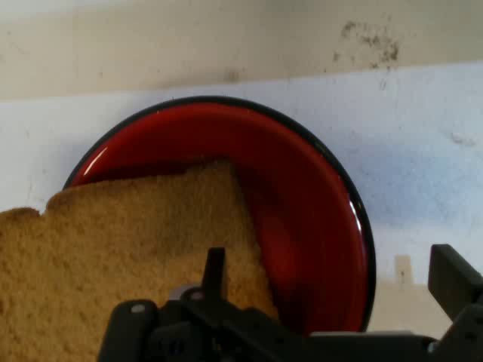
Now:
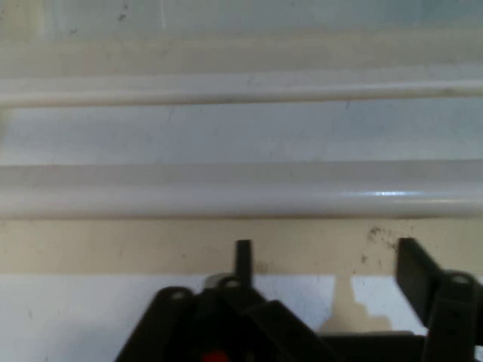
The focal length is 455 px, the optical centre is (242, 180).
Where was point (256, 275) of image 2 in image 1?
[228, 84]
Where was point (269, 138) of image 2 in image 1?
out of view
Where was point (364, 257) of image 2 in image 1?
[336, 54]
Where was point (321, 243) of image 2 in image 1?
[293, 45]
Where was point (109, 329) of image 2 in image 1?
[97, 142]
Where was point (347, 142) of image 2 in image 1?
out of view
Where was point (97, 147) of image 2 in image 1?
out of view
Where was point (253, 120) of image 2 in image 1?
out of view
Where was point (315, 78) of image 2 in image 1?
out of view
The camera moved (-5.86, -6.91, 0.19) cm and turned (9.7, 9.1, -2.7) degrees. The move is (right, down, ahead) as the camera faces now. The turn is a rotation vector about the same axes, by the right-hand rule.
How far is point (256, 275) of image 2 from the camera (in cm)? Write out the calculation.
In image 1: (228, 84)
Lens distortion: small
Corrected for the turn = (228, 84) rotated by (-9.7, -9.1, 2.7) degrees = (158, 159)
Disparity in y = 159 - 275 = -116 px
Pixels from centre = 159 - 180 = -21 px
Depth = (focal length * move down - pixels from centre * move ahead) / disparity = (455 * (-6.91) - (-21) * 0.19) / (-116) = (-3144.05 - (-3.99)) / (-116) = -3140.06 / (-116) = 27.1 cm
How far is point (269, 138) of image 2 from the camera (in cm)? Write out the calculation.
In image 1: out of view, so can't triangulate
Estimated depth: about 29.9 cm
